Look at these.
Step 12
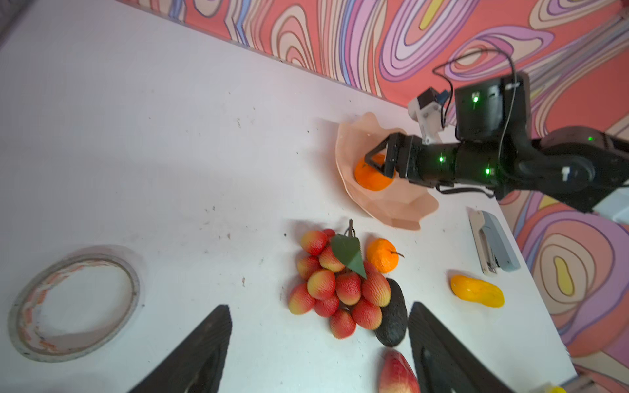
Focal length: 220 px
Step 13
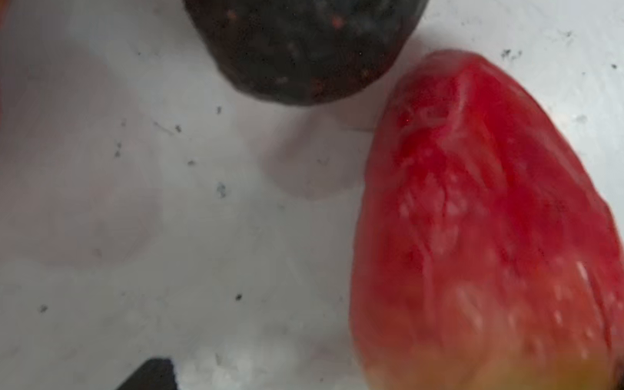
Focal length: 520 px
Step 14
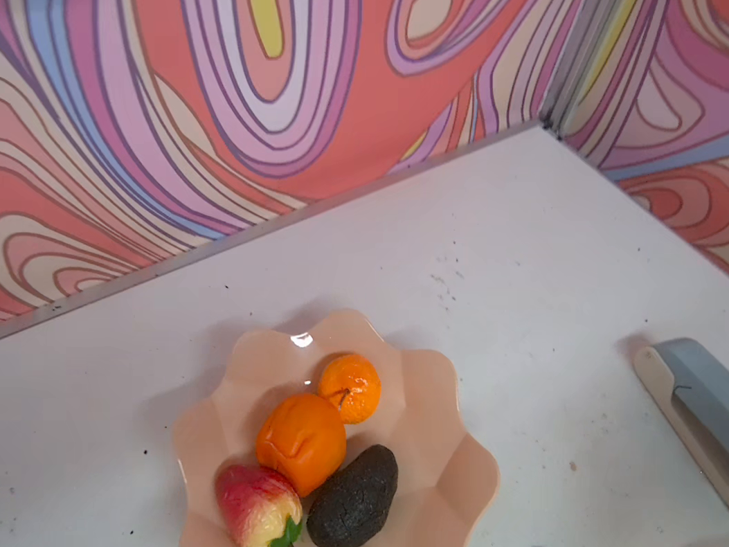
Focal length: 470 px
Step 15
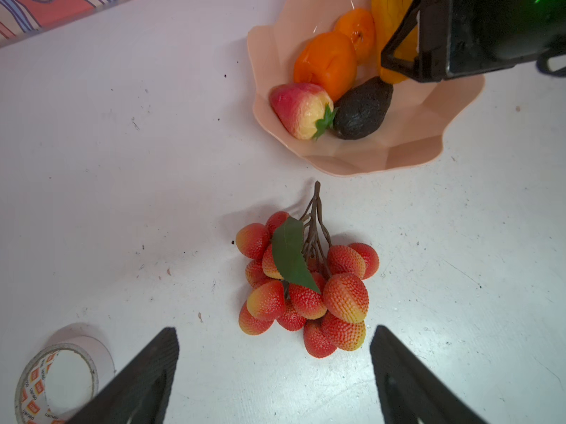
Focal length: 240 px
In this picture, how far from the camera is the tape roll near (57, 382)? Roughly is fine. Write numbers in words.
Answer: Twenty-six centimetres.
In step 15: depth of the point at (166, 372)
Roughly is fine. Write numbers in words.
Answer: Eight centimetres.
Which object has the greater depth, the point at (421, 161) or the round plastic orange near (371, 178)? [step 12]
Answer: The round plastic orange near (371, 178).
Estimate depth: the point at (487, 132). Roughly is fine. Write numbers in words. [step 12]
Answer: Twenty-six centimetres.
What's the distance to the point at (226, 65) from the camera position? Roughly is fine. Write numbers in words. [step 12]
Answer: Forty-five centimetres.
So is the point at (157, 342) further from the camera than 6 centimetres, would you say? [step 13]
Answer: Yes.
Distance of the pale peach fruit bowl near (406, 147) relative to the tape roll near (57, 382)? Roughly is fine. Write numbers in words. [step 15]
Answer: Forty-seven centimetres.
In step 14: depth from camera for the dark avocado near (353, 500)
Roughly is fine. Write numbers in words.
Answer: Thirty-four centimetres.
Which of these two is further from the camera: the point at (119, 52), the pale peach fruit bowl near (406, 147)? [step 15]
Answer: The point at (119, 52).
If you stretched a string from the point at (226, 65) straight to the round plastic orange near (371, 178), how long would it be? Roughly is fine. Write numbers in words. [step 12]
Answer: Thirty-seven centimetres.
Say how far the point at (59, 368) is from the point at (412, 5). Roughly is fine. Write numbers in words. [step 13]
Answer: Eleven centimetres.
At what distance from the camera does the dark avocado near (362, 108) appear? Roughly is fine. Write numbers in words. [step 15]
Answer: Twenty-seven centimetres.
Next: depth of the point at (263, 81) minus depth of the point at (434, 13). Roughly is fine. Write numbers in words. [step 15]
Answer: Ten centimetres.
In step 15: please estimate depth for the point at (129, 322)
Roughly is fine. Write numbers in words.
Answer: Twenty-seven centimetres.
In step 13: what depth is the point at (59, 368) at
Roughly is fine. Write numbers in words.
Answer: Thirteen centimetres.
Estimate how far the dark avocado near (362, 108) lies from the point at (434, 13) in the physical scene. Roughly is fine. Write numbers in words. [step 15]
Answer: Ten centimetres.
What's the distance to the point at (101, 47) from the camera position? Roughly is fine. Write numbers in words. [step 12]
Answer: Thirty-five centimetres.
